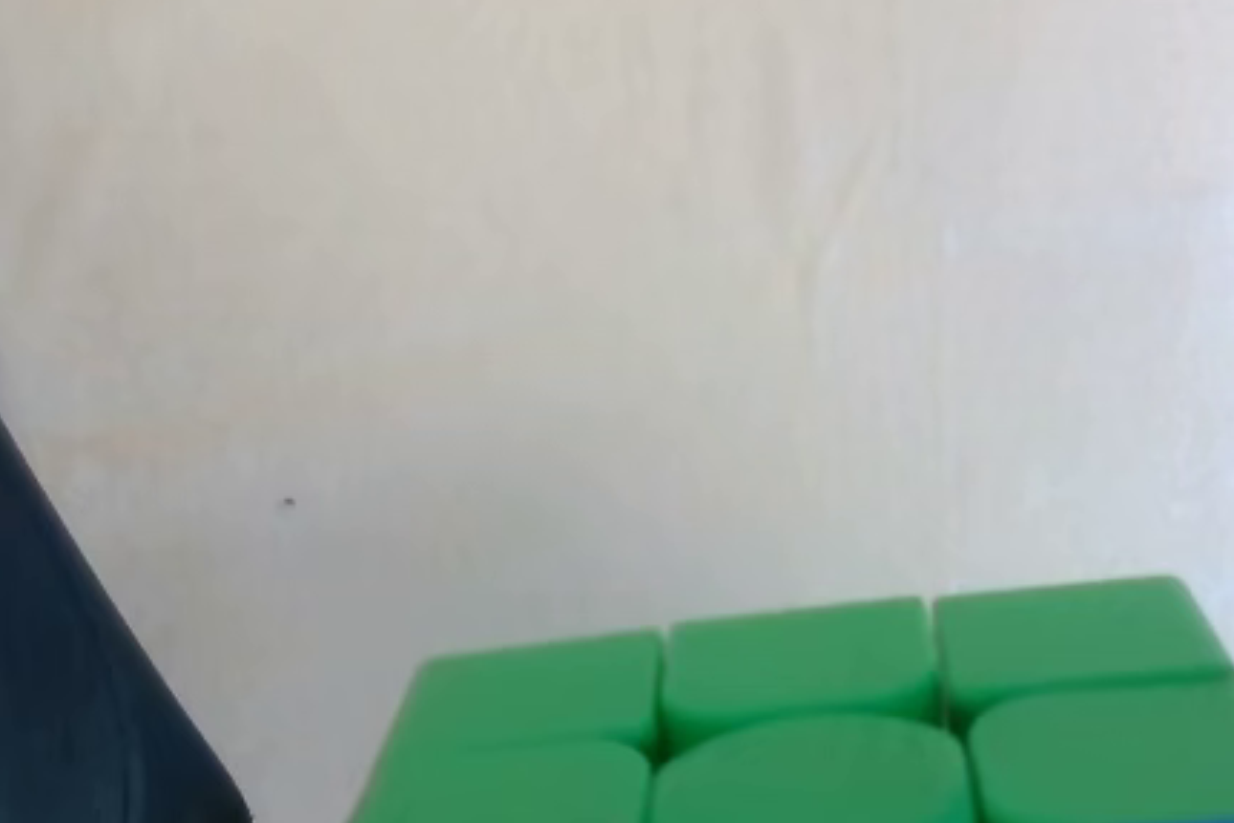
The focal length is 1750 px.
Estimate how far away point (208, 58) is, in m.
0.314
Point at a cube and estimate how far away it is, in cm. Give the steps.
Pixel: (741, 669)
Edges: (665, 689), (933, 656)
Size in the image = √((933 − 665)² + (689 − 656)²) = 270 px
Actual size ≈ 1.8 cm
Depth = focal length × actual size ÷ size in the image = 1750 × 1.8 ÷ 270 = 11.7 cm
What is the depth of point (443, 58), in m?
0.342
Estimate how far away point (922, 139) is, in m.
0.421
